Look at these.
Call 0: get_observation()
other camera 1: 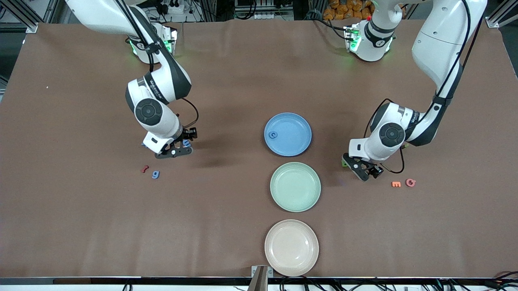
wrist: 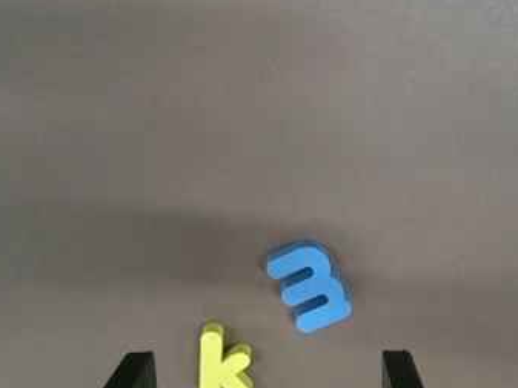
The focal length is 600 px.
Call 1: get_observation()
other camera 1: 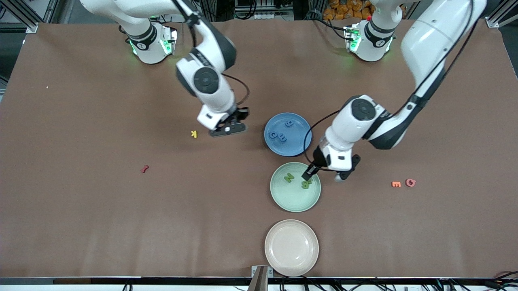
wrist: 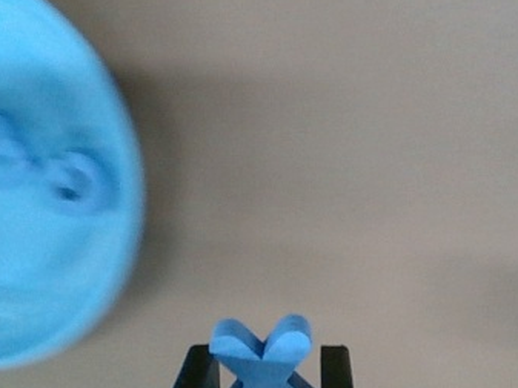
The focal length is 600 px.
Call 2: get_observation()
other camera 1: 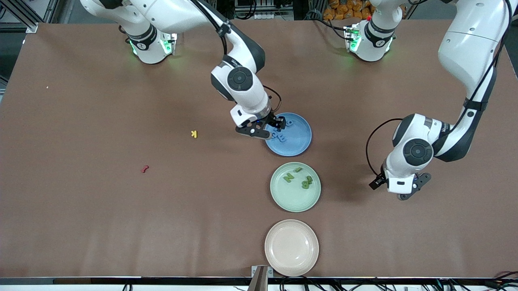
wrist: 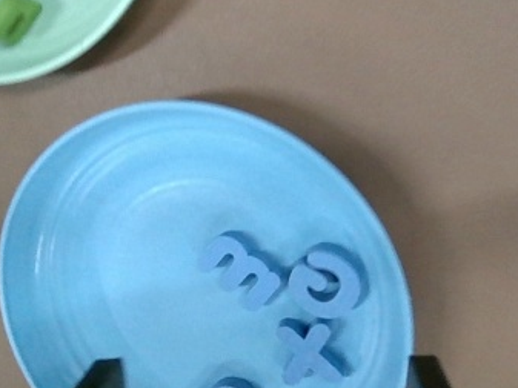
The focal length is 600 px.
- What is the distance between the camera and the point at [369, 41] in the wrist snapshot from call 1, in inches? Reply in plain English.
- By my estimate, the point at [369, 41] in the wrist snapshot from call 1 is 10.1 in from the camera.
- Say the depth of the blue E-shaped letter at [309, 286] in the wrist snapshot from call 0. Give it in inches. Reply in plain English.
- The blue E-shaped letter at [309, 286] in the wrist snapshot from call 0 has a depth from the camera of 9.6 in.
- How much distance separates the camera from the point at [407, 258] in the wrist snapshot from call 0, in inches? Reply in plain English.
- The estimated depth of the point at [407, 258] in the wrist snapshot from call 0 from the camera is 9.7 in.
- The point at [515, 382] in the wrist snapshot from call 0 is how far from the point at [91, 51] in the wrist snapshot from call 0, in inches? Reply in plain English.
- Straight-line distance, the point at [91, 51] in the wrist snapshot from call 0 to the point at [515, 382] in the wrist snapshot from call 0: 9.0 in.
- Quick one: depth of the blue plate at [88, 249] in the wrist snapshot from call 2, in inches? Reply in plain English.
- The range from the camera to the blue plate at [88, 249] in the wrist snapshot from call 2 is 11.6 in.
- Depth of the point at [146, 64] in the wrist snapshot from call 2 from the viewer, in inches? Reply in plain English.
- The camera sees the point at [146, 64] in the wrist snapshot from call 2 at a depth of 10.7 in.
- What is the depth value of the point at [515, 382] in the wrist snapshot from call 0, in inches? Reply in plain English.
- Looking through the camera, the point at [515, 382] in the wrist snapshot from call 0 is about 10.4 in away.
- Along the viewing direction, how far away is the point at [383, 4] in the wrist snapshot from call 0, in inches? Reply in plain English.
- The camera depth at the point at [383, 4] in the wrist snapshot from call 0 is 8.4 in.
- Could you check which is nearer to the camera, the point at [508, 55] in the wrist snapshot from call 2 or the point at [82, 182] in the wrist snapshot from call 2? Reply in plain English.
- The nearer to the camera, of the point at [508, 55] in the wrist snapshot from call 2 and the point at [82, 182] in the wrist snapshot from call 2, is the point at [508, 55] in the wrist snapshot from call 2.
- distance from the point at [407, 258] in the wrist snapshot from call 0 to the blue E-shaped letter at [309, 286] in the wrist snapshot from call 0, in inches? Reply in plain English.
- distance from the point at [407, 258] in the wrist snapshot from call 0 to the blue E-shaped letter at [309, 286] in the wrist snapshot from call 0 is roughly 1.7 in
